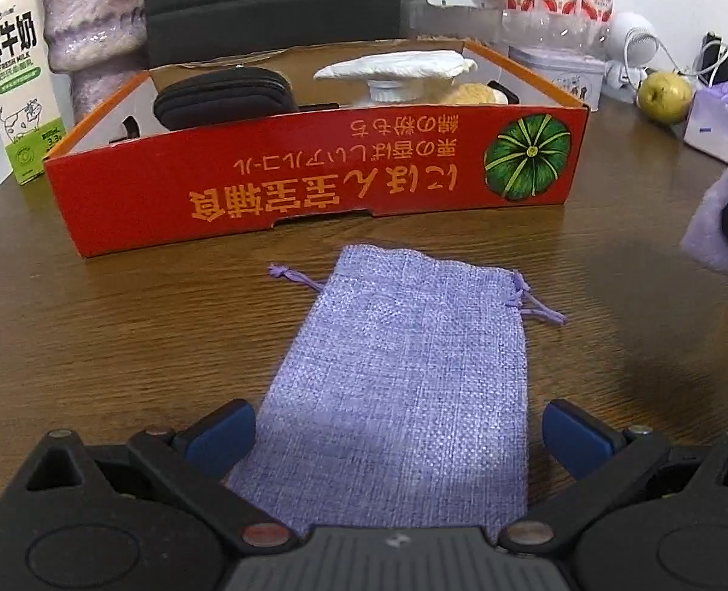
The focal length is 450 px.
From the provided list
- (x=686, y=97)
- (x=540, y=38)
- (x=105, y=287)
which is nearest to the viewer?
(x=105, y=287)

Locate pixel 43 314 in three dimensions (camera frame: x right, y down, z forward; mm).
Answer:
(-188, 11, 214)

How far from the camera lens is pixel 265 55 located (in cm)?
38.2

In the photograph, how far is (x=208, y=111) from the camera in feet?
0.655

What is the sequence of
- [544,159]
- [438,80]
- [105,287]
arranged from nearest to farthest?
[105,287] → [544,159] → [438,80]

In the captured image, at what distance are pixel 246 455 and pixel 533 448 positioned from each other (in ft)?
0.334

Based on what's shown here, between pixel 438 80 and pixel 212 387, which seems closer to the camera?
pixel 212 387

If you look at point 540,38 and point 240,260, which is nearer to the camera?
point 240,260

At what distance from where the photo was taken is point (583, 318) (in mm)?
197

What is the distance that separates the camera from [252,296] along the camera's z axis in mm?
218

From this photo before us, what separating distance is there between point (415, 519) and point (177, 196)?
0.202 metres

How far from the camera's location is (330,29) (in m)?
0.381

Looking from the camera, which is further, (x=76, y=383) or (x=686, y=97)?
(x=686, y=97)

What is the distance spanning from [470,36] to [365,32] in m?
0.118

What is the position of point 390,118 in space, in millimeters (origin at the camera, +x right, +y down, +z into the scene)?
(13, -92, 221)

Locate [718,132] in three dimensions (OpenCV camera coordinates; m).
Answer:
(0.379, -0.178, 0.351)

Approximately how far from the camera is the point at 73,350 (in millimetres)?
193

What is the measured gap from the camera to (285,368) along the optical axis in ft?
0.578

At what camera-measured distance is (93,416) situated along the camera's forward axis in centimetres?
16.4

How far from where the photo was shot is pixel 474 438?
14.8cm

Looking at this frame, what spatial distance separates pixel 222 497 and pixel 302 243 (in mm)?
191

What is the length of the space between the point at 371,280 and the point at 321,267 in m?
0.033

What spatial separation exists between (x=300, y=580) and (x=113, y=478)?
0.192 ft
